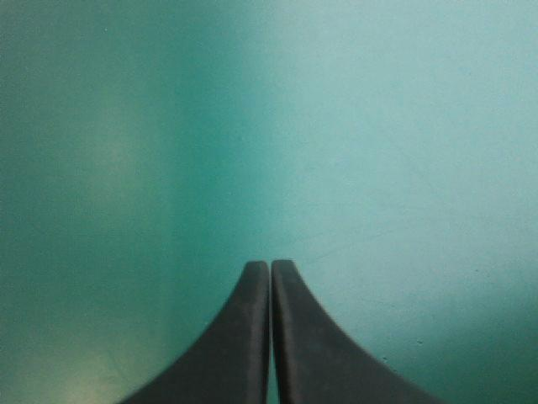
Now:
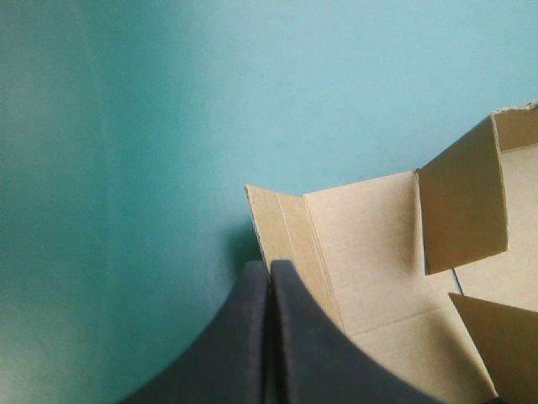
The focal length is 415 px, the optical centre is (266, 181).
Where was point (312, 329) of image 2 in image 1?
on the gripper
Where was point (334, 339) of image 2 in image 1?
on the gripper
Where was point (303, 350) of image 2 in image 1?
on the gripper
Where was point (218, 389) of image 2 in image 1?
on the gripper
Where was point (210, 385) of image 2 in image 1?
on the gripper
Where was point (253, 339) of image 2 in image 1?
on the gripper
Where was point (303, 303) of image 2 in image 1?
on the gripper
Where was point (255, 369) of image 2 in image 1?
on the gripper
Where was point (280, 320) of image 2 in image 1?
on the gripper
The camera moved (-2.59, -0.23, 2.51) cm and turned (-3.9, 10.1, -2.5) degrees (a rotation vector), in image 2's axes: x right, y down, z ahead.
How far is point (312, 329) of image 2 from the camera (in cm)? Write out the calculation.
Match in image 1: it moves with the camera, so can't triangulate
Depth by eye ≈ 8.1 cm
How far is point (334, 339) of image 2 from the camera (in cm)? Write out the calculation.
Match in image 1: it moves with the camera, so can't triangulate
Depth by eye ≈ 7.7 cm
